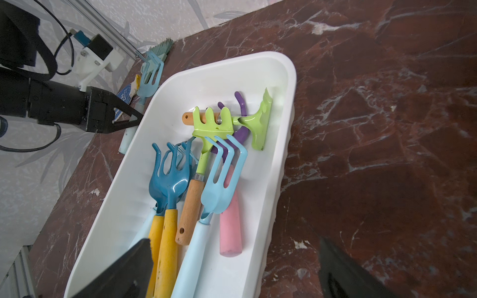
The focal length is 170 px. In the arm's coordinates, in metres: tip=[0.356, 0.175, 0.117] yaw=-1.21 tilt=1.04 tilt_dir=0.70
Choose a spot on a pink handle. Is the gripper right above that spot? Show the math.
Pink handle: at (231, 233)
Where the gripper would land: (258, 245)
Offset right in the picture ≈ -0.051 m
Offset up in the picture ≈ 0.011 m
Picture right, in the arm's axes = (cos(yaw), sin(yaw)) = (cos(-1.21), sin(-1.21)) = (0.353, -0.936)
Picture up, in the arm's axes = (-sin(yaw), cos(yaw)) = (0.936, 0.353)
Move = offset right · picture right + offset up · picture up = -0.051 · (0.353, -0.936) + 0.011 · (0.936, 0.353) = (-0.008, 0.052) m
Goal = tip + move = (0.356, 0.175) + (-0.008, 0.052) = (0.348, 0.227) m
Distance to move = √((-0.008)² + 0.052²) = 0.053 m
Lined up (within 0.02 m)? 0.053 ≥ 0.02, so no
